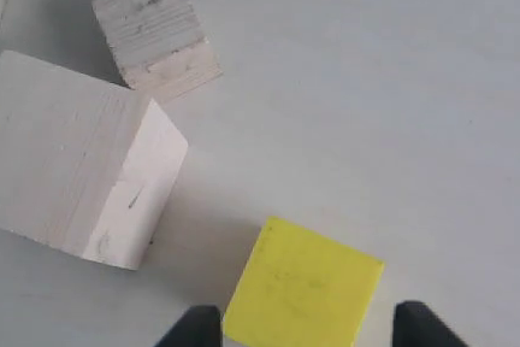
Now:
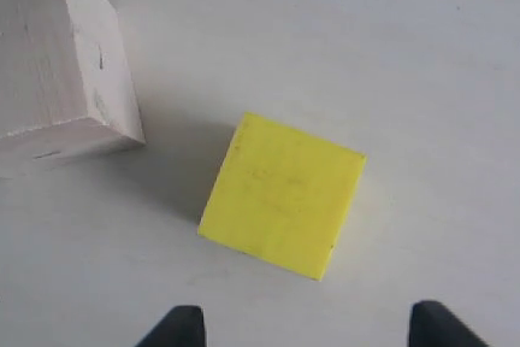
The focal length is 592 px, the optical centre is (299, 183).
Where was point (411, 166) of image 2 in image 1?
[427, 271]
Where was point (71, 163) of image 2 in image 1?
hidden
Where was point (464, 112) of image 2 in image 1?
[479, 221]
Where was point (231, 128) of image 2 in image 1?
[255, 227]
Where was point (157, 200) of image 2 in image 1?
[179, 294]
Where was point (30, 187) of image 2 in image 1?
[59, 277]
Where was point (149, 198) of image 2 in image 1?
[172, 292]
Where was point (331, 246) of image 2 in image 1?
out of view
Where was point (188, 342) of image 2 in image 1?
on the gripper
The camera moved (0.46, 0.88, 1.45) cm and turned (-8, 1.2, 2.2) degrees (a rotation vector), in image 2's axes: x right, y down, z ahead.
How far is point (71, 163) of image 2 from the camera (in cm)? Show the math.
Same point in image 1: hidden, so can't triangulate
Estimated depth ≈ 33.0 cm
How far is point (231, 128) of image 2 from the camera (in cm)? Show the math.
Same point in image 1: (255, 227)
Lens distortion: small
With the camera's turn undone = (255, 227) rotated by (8, -1.2, -2.2) degrees = (243, 146)
Shift in y = 146 - 128 = 18 px
Pixels from centre = 146 - 183 = -37 px
Depth = (focal length × move down - pixels from centre × move ahead) / shift = (592 × 0.88 - (-37) × 1.45) / 18 = (520.96 - (-53.65)) / 18 = 574.61 / 18 = 31.9 cm
